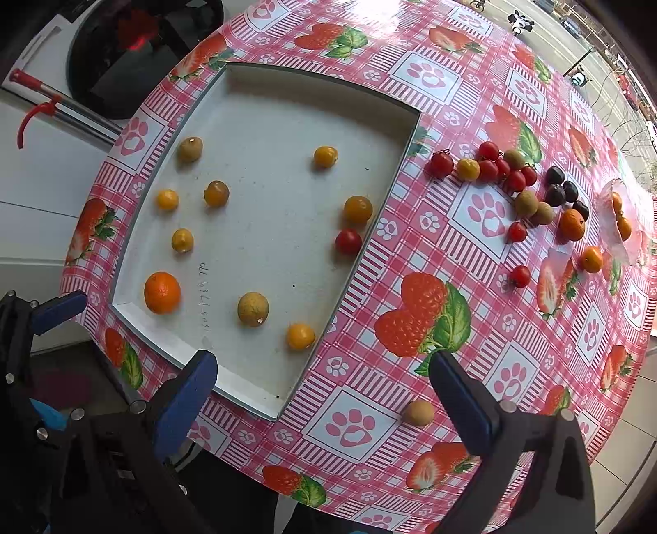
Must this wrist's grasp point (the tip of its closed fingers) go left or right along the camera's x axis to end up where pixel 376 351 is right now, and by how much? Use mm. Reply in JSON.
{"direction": "right", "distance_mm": 47}

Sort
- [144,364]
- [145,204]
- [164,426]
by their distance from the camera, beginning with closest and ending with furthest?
[164,426], [145,204], [144,364]

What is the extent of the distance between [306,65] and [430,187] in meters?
0.20

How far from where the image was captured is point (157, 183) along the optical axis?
0.20 m

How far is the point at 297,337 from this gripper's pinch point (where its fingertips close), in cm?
7.0

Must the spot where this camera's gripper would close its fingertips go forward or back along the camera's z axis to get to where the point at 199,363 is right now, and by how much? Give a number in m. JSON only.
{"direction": "back", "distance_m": 0.037}

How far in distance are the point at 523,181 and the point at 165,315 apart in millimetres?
392

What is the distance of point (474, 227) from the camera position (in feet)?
0.67

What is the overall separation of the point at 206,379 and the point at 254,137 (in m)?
0.22

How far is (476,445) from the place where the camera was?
0.199 ft

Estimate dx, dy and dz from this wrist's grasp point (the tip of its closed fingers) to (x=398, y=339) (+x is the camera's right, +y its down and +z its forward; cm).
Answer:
(6.6, 1.6, 8.2)

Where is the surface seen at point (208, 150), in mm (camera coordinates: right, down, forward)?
(-118, -135, 218)

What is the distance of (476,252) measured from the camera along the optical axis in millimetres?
205

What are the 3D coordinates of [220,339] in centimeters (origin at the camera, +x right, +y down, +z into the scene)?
(-9.5, 5.5, 21.9)

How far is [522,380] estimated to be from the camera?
0.20 m

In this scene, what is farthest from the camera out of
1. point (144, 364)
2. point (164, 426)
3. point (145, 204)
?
point (144, 364)

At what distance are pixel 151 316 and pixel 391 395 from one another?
0.26 m

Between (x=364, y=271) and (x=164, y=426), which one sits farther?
(x=364, y=271)

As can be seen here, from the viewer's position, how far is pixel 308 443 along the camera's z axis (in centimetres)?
21.7

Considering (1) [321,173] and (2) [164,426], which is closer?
(2) [164,426]

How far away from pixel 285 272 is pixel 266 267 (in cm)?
1.7

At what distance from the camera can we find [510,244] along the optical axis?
0.20 meters

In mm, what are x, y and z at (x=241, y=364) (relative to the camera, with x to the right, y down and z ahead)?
(-75, 79, 218)

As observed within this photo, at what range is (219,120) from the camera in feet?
0.71

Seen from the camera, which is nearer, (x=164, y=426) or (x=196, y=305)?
(x=164, y=426)

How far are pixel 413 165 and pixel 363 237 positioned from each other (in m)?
0.09

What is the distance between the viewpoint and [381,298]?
212 mm
